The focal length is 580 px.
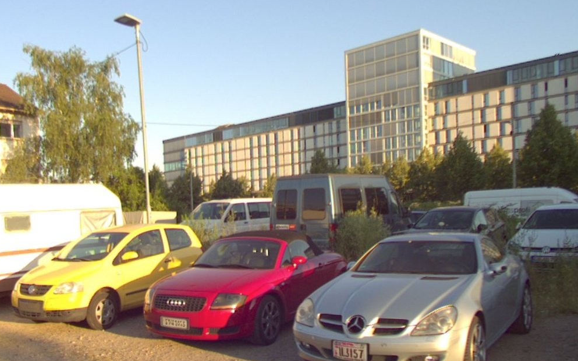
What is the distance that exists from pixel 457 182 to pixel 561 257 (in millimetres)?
60577

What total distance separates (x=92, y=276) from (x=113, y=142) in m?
23.3

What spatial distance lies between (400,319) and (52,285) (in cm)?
517

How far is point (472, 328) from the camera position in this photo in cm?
518

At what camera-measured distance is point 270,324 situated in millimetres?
7189

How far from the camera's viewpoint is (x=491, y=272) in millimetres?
6299

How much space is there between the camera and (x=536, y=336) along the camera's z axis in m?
7.32

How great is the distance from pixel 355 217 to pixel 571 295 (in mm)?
4743

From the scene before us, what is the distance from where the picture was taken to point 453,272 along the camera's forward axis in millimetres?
6283

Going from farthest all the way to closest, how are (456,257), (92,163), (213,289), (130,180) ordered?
(130,180), (92,163), (456,257), (213,289)

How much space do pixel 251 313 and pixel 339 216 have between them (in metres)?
7.45

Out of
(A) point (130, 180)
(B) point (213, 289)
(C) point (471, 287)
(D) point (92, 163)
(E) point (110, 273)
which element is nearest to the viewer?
(C) point (471, 287)

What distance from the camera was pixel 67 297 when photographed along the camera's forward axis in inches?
311

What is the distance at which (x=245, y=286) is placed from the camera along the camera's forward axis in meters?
7.02

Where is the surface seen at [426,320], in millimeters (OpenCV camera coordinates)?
(1207, 1217, 5334)

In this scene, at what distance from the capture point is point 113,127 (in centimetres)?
3028

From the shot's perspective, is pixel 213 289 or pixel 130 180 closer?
pixel 213 289

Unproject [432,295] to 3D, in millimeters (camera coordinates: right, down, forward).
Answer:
(1302, 1037, 5557)

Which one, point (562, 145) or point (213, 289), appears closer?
point (213, 289)

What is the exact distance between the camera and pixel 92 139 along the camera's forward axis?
2968cm

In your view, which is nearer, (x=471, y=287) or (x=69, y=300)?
(x=471, y=287)

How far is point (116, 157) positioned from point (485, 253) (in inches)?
1207

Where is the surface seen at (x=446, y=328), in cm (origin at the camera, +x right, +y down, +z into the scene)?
(137, 129, 535)
